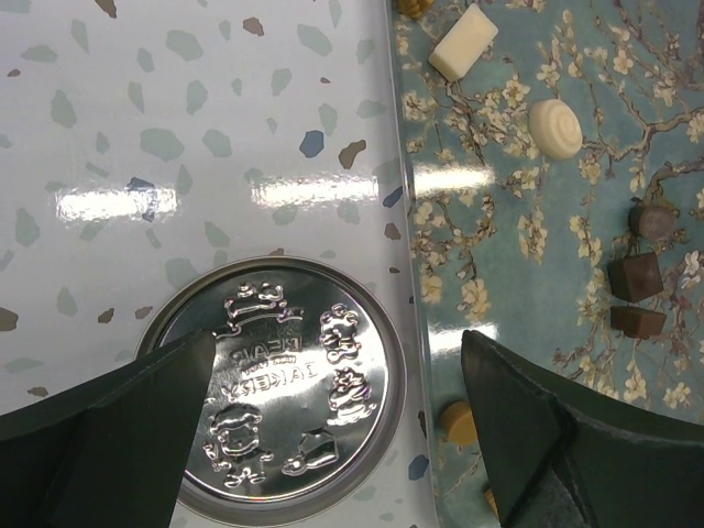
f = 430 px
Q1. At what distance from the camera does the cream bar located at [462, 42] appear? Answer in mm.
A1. The depth is 226 mm.

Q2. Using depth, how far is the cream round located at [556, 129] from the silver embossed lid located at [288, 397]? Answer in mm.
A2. Straight line: 214 mm.

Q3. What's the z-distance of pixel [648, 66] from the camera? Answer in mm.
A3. About 279 mm.

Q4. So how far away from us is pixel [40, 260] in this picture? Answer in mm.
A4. Pixel [40, 260] sits about 196 mm away.

